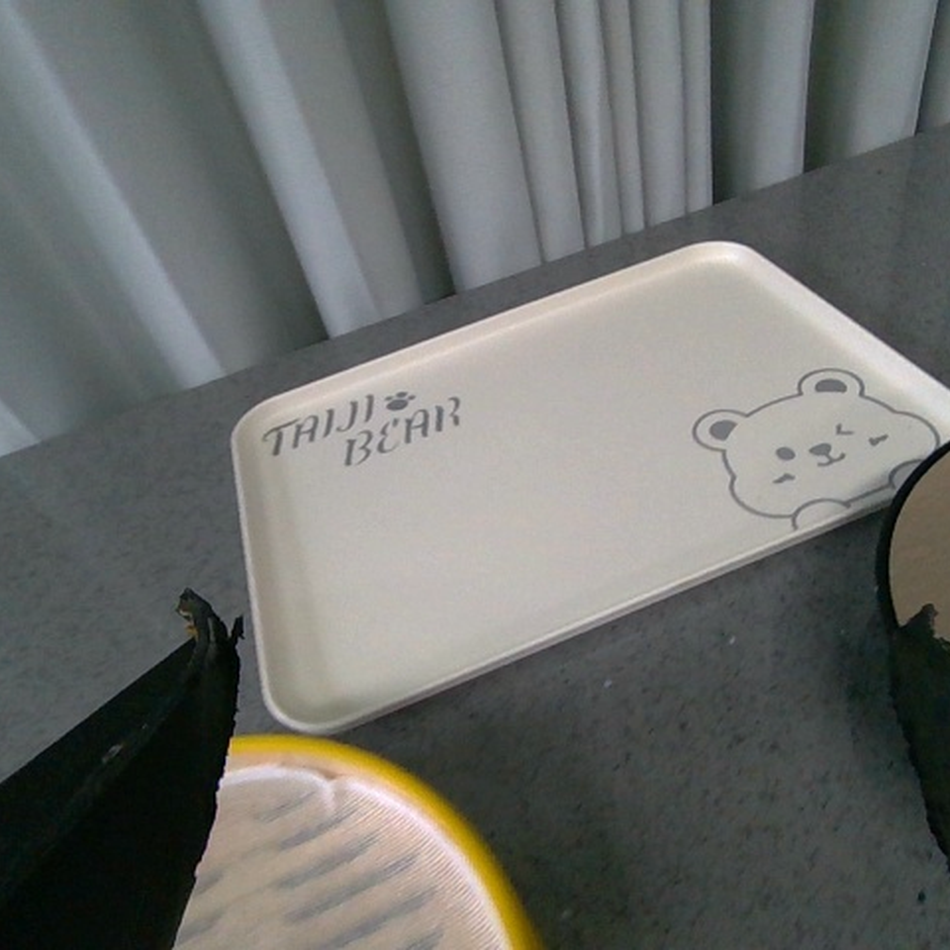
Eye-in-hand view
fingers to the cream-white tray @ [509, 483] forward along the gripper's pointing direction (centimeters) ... 32
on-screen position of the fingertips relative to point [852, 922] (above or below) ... above
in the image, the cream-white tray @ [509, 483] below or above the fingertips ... above
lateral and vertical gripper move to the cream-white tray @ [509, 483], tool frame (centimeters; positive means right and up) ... [1, -16]
